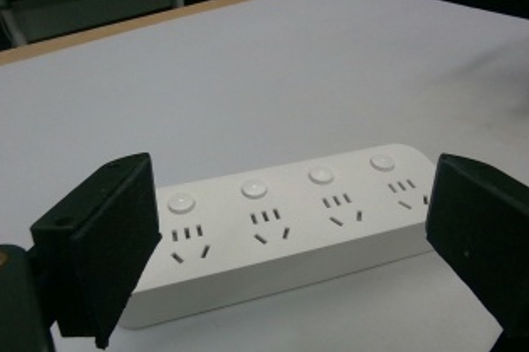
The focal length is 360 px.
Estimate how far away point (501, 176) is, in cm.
8.8
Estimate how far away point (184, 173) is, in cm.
26.7
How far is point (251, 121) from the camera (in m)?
0.321
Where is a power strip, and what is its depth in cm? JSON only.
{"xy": [272, 228], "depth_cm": 18.9}
